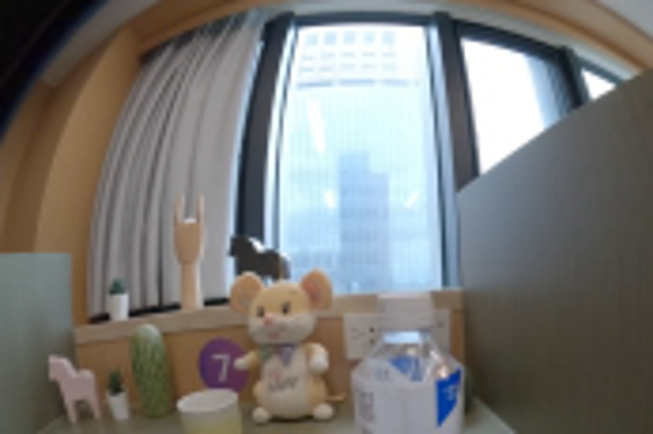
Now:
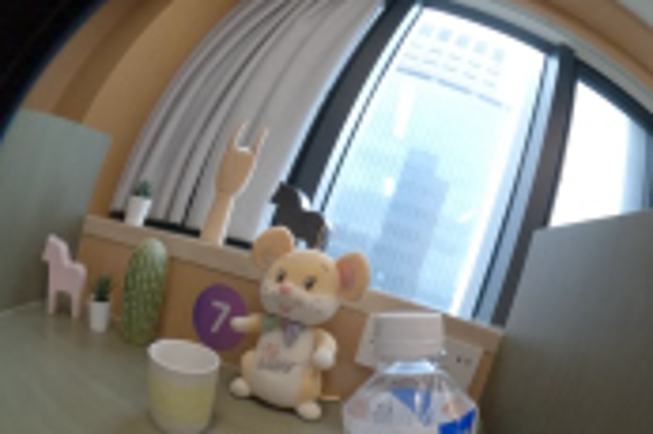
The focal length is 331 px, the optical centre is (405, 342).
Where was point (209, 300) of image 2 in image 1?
[209, 355]
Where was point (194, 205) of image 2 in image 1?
[164, 284]
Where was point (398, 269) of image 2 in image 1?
[363, 270]
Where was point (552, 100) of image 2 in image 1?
[443, 65]
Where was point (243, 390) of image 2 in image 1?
[264, 416]
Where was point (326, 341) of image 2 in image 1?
[316, 350]
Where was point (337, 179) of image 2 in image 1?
[280, 212]
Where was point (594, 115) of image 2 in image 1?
[489, 63]
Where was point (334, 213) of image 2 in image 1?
[289, 243]
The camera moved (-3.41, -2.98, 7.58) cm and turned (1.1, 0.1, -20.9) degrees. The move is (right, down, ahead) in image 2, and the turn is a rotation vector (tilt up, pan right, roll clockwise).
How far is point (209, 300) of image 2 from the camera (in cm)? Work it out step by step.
Same point in image 1: (209, 355)
Lens distortion: too large to triangulate
Depth: about 51.7 cm
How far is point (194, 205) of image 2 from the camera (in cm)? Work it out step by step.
Same point in image 1: (164, 284)
Lens distortion: too large to triangulate
Depth: about 71.7 cm
